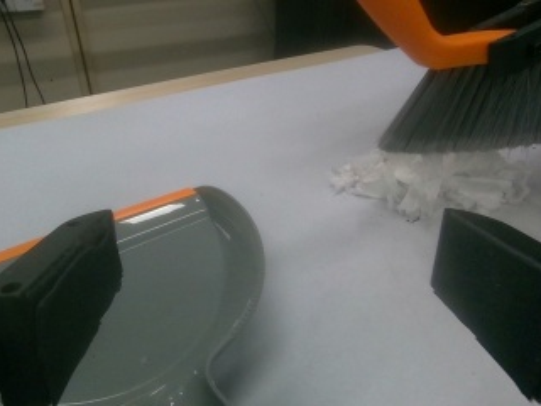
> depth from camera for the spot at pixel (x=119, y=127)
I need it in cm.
35.9 cm
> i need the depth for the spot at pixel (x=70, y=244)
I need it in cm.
7.3 cm
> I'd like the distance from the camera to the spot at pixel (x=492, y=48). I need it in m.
0.223 m
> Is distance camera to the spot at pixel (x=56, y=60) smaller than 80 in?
yes
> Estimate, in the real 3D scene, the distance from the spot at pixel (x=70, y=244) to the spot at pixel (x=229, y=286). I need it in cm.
14.6 cm
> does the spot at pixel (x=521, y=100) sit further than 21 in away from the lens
no
